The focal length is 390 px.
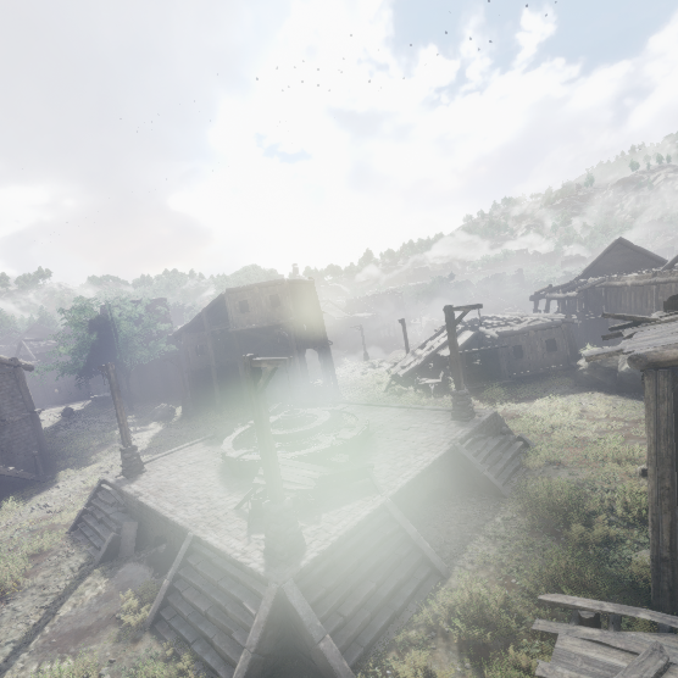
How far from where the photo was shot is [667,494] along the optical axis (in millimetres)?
7680

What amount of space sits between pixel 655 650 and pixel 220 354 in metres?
31.5

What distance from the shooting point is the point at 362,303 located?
7817 centimetres

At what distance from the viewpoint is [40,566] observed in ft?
41.9

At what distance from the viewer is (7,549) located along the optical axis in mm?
14229

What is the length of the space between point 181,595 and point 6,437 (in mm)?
19120

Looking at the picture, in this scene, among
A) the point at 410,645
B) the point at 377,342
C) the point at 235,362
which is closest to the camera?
the point at 410,645

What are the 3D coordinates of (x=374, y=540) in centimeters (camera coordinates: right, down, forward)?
(87, 509, 981)

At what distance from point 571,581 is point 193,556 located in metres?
9.23

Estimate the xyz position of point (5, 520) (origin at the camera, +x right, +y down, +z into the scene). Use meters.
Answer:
(-15.02, 8.17, 16.61)

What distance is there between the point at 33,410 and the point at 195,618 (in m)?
20.8

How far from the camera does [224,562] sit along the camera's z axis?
9364mm

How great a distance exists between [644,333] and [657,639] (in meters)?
5.83

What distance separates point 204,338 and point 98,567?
2245cm

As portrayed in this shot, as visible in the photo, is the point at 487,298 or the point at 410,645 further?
the point at 487,298

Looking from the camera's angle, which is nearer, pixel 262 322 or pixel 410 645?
pixel 410 645

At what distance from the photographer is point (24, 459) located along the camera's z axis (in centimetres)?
2213

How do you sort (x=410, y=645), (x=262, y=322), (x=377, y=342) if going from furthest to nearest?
(x=377, y=342) → (x=262, y=322) → (x=410, y=645)

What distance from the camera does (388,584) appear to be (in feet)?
30.1

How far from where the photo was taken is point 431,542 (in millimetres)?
11284

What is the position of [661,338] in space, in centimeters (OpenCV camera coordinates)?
(632, 0, 805)

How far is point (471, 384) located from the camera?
2603 cm

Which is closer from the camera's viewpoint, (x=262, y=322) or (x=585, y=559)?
(x=585, y=559)
